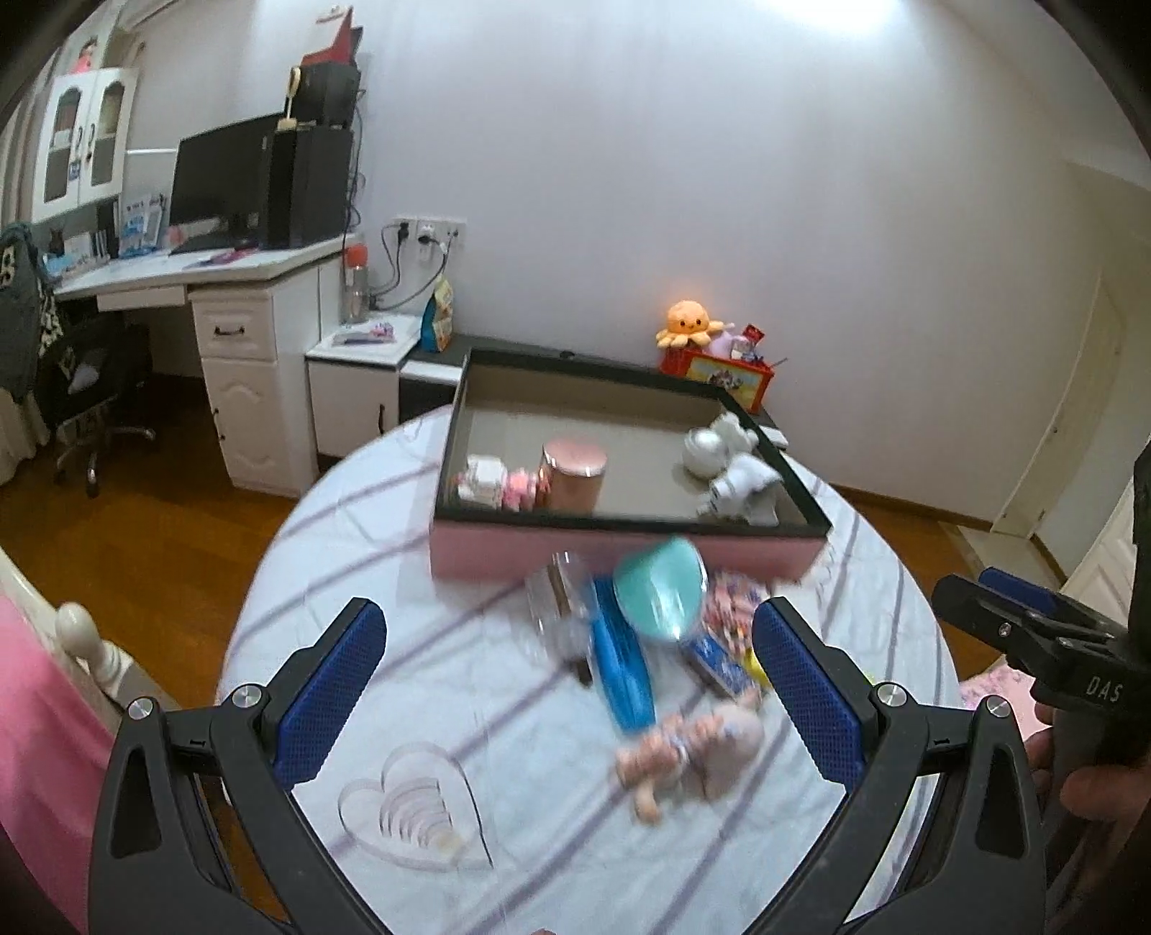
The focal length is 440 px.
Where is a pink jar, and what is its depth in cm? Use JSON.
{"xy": [574, 475], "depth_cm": 28.9}
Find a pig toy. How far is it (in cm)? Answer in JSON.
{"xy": [688, 749], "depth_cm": 17.3}
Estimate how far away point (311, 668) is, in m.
0.073
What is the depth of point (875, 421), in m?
1.617
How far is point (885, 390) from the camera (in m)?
1.526
